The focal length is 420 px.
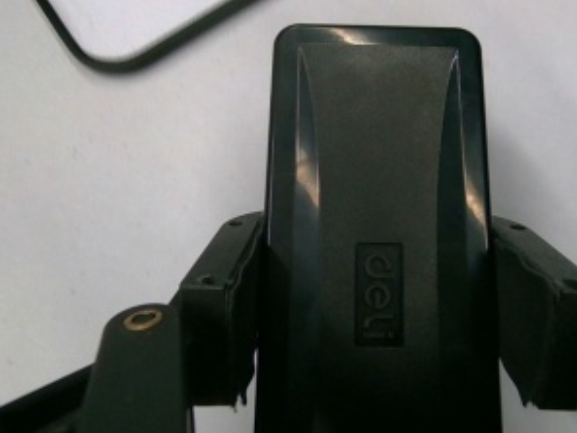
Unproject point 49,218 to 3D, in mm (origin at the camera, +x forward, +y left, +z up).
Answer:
(144, 77, -1)

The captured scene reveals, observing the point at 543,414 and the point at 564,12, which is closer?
the point at 543,414

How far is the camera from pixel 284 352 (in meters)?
0.076

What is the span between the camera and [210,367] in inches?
2.64

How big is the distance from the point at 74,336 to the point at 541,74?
0.561 feet

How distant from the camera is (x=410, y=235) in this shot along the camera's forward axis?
7.7cm

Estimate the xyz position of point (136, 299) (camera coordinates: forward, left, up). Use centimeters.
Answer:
(13.3, 4.6, -2.5)

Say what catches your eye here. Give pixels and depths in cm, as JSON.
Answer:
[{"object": "eraser", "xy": [377, 220], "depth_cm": 7.7}]

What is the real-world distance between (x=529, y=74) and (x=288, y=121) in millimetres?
100

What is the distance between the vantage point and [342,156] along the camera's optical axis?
0.080 meters

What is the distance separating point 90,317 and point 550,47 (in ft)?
0.570

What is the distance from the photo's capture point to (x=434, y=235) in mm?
76

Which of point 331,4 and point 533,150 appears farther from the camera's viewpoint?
point 331,4

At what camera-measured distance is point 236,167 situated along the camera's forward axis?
139 mm

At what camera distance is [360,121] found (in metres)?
0.081

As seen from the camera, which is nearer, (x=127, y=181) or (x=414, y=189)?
(x=414, y=189)

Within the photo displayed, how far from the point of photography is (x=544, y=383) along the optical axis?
0.063m

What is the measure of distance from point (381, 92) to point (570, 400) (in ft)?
0.207
